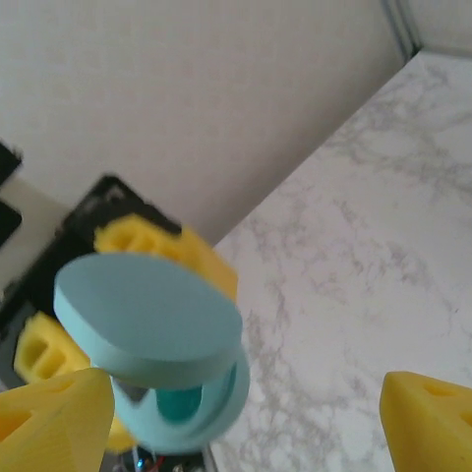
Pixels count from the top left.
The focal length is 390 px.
Prompt: How much does the teal oval charging case measure along its longest side?
A: 10 cm B: 16 cm C: 6 cm
Response: C

Prompt: How much distance separates the camera from the teal oval charging case?
A: 5 cm B: 9 cm
Response: B

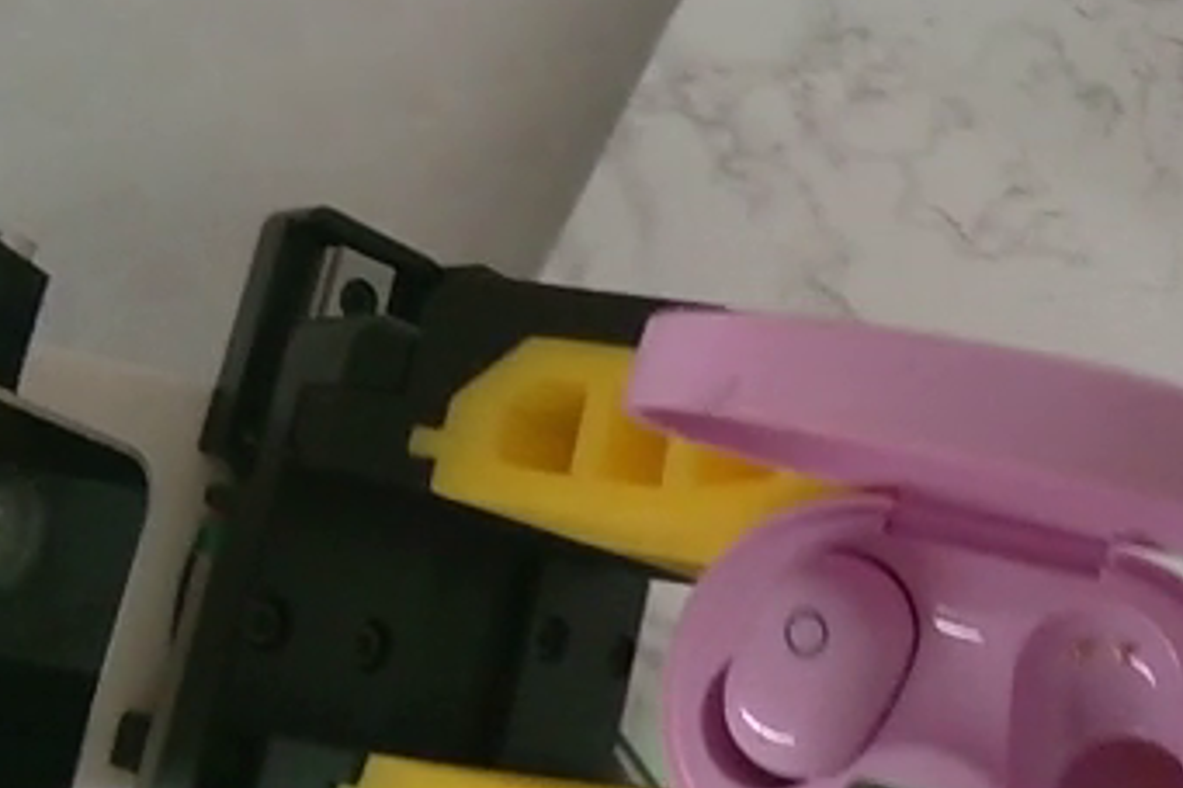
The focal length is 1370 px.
Prompt: How much does the pink earbud seen at (813, 678) measure along its longest side?
A: 1 cm B: 2 cm
Response: B

Prompt: How much distance separates the camera from the pink case?
A: 12 cm B: 3 cm C: 6 cm D: 27 cm
Response: A

